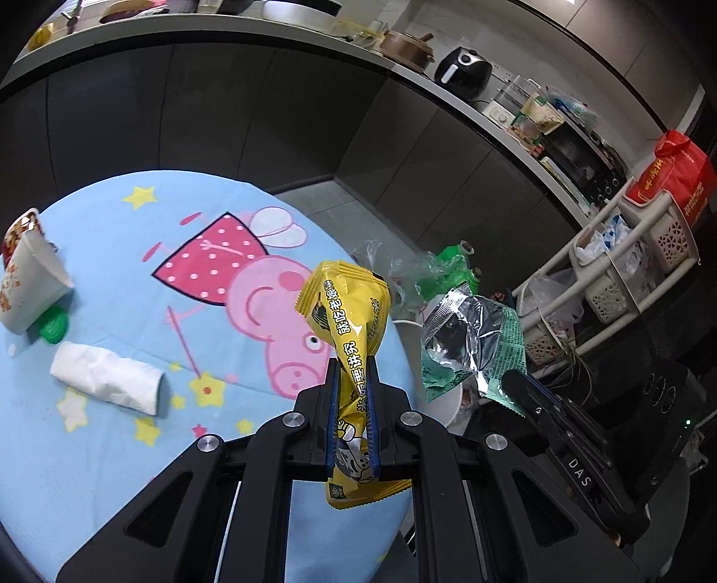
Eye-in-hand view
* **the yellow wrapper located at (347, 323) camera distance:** 0.11 m
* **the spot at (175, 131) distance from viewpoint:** 0.57 m
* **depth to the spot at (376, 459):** 0.07 m
